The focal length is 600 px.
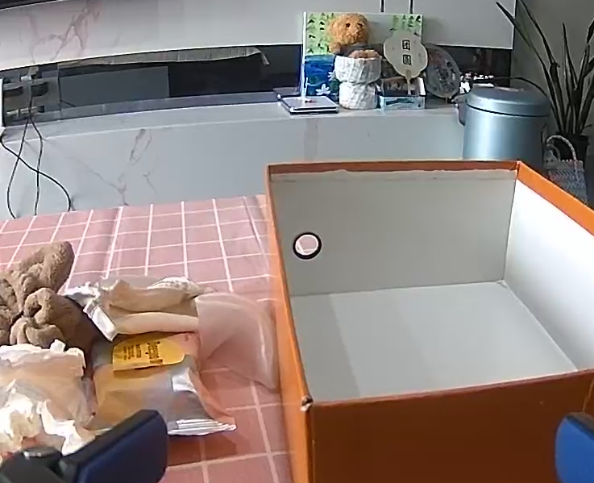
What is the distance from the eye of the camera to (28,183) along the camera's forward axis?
1638 mm

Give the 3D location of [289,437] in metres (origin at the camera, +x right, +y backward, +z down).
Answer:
(-0.005, -0.308, 0.103)

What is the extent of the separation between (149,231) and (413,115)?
4.122 feet

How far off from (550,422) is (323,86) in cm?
177.8

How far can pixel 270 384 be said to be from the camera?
15.26 inches

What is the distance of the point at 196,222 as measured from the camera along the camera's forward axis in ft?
2.245

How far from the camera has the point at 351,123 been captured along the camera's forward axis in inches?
68.34

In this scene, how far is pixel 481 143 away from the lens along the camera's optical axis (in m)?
1.630

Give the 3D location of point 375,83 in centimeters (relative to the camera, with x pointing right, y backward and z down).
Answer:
(23.5, -180.7, -48.6)

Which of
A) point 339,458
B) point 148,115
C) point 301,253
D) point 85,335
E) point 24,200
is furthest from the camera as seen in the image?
point 148,115

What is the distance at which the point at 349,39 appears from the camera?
1.769 meters

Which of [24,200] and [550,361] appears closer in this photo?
[550,361]

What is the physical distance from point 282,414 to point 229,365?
57 millimetres

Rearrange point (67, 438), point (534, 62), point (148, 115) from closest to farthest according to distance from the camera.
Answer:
1. point (67, 438)
2. point (148, 115)
3. point (534, 62)

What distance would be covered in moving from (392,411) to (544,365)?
0.811ft

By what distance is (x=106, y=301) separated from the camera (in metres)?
0.377

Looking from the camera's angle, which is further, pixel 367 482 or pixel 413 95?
pixel 413 95

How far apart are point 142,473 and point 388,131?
5.597 ft

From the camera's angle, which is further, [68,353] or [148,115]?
[148,115]

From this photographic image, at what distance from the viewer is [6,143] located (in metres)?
1.590

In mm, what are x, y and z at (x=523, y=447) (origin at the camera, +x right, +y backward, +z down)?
(89, -219, 82)

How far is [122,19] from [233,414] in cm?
168.3

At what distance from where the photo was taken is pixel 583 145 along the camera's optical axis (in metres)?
1.857
